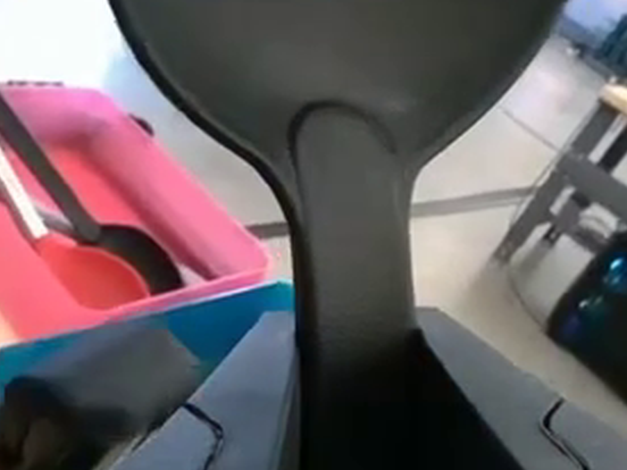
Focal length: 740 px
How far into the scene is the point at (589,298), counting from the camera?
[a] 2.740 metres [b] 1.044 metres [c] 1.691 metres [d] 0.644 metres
[a]
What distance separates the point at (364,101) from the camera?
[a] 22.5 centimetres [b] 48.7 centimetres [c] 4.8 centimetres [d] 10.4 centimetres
[d]
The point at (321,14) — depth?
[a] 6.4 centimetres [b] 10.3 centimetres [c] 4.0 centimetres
[b]
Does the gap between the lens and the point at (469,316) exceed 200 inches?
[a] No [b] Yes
[a]
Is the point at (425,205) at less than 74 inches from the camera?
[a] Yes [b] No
[b]
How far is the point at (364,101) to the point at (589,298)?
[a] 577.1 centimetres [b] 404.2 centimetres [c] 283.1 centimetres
[c]
